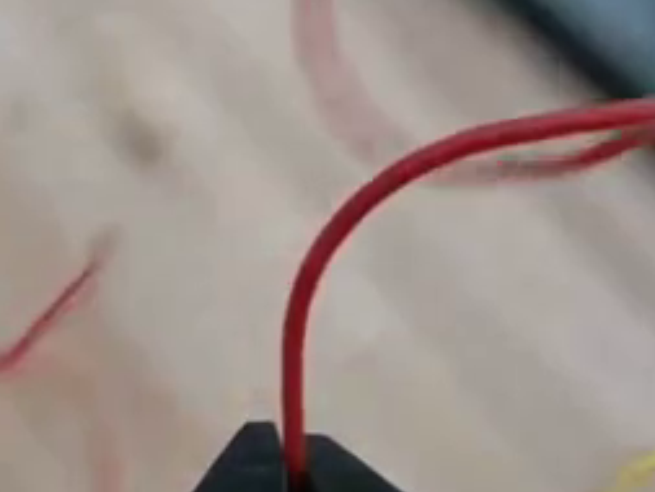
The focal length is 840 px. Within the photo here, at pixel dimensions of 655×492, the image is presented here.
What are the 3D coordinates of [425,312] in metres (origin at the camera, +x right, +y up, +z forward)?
(0.034, -0.024, 0.306)

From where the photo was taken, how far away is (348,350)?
28.3cm

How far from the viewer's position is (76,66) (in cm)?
32.2

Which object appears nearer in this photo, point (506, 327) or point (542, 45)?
point (506, 327)

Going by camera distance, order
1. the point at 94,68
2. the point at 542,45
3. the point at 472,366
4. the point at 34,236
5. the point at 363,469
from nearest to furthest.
the point at 363,469 < the point at 34,236 < the point at 472,366 < the point at 94,68 < the point at 542,45

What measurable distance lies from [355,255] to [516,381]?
2.83 inches

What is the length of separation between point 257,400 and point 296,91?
15.0cm

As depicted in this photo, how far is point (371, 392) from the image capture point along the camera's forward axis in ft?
0.905

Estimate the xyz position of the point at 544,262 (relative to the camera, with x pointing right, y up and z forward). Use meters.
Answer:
(0.084, -0.007, 0.346)

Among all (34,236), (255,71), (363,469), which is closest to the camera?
(363,469)

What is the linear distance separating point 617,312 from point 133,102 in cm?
20.4

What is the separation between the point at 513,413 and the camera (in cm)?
29.2

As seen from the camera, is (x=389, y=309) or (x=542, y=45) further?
(x=542, y=45)

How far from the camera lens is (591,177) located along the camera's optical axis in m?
0.392

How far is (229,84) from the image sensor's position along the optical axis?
34.6cm

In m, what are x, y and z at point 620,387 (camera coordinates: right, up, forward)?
(0.105, -0.052, 0.318)

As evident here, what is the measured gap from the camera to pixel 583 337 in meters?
0.327

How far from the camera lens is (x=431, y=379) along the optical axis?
0.289 metres

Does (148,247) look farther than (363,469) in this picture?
Yes

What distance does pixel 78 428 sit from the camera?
230mm

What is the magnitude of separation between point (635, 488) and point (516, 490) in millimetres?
46

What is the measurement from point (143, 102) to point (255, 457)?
0.250 m

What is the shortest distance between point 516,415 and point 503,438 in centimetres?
1.2
